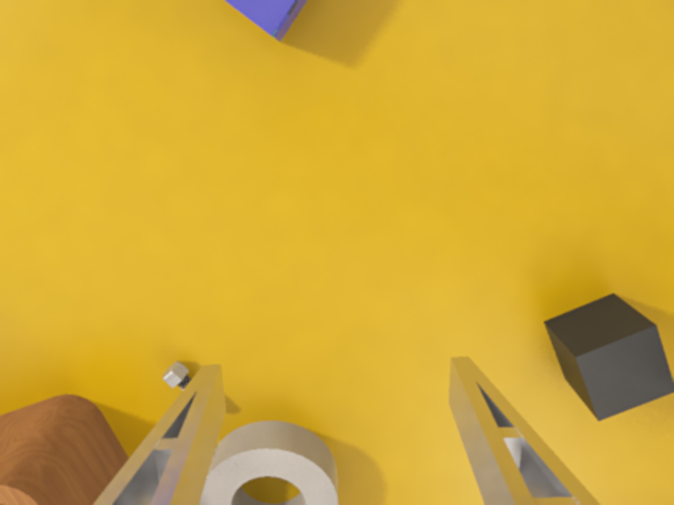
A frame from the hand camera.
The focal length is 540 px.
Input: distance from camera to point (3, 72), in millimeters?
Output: roughly 192 millimeters
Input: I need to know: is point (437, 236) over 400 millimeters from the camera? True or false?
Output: false
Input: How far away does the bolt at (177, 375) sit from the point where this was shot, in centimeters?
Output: roughly 22.1 centimeters
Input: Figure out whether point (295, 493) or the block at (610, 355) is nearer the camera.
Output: the block at (610, 355)
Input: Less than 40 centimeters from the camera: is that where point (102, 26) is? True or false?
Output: true
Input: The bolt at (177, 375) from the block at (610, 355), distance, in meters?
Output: roughly 0.168 meters
